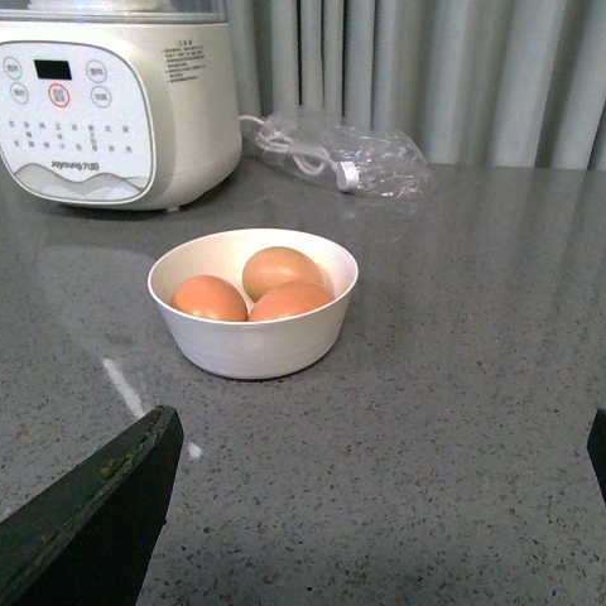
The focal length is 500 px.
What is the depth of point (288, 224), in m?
0.483
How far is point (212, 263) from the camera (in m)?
0.330
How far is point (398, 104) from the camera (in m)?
0.663
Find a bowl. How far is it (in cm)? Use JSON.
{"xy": [274, 347], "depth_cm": 25.6}
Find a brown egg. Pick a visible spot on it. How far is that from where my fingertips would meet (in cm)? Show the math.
Where the fingertips would meet: pixel (375, 421), depth ≈ 10.0 cm
Brown egg: pixel (210, 297), depth ≈ 27.2 cm
Forward = object depth − fingertip depth = 27.2 − 10.0 = 17.2 cm
Right of the fingertips ≈ -7.6 cm
Down from the fingertips ≈ -2.9 cm
Total distance = √(forward² + right² + down²) = √(17.2² + (-7.6)² + (-2.9)²) = 19.0 cm
